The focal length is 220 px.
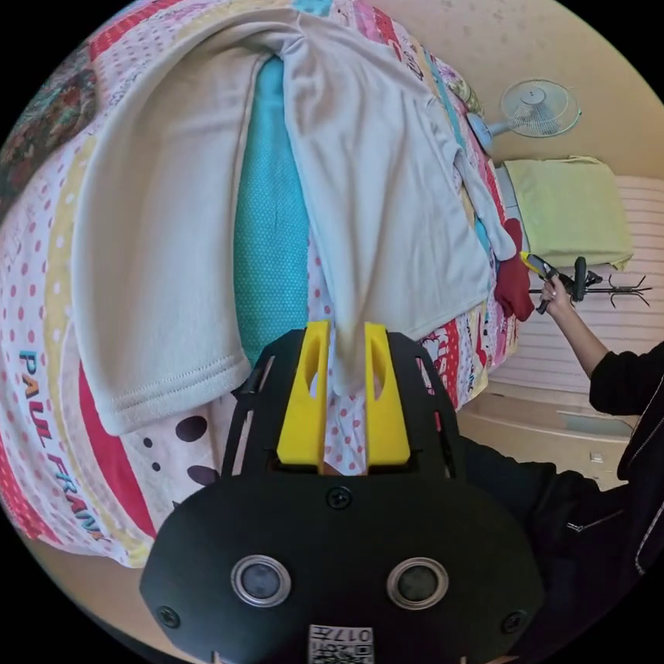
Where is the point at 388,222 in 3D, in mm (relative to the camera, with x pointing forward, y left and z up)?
(284, -79, 158)

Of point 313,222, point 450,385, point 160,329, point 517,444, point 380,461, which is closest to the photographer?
point 380,461

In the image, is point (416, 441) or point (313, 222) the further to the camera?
point (313, 222)

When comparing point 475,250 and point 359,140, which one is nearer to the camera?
point 359,140

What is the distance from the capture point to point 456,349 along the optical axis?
1.336 ft

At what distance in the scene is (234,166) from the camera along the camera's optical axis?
148mm

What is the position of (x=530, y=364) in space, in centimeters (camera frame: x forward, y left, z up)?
(201.0, -248.4, -41.9)

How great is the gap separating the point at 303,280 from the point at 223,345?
103 millimetres

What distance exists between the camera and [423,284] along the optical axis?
335mm

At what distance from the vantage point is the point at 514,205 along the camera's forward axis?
1333mm

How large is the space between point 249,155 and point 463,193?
0.630m

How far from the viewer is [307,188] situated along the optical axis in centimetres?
20.3

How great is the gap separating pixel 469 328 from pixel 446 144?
0.505 meters

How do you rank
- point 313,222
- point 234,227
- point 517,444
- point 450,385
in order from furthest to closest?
point 517,444 > point 450,385 > point 313,222 > point 234,227

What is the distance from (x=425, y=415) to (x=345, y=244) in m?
0.194

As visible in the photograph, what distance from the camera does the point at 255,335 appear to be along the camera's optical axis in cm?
18.5

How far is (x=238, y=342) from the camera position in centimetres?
15.3

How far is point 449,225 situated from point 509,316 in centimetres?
65.6

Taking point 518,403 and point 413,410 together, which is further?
point 518,403

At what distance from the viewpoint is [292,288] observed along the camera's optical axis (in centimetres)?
20.2

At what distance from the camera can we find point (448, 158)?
0.411m

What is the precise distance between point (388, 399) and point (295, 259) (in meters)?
0.168

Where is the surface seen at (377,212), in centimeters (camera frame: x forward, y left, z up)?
(26.0, -5.9, 15.8)
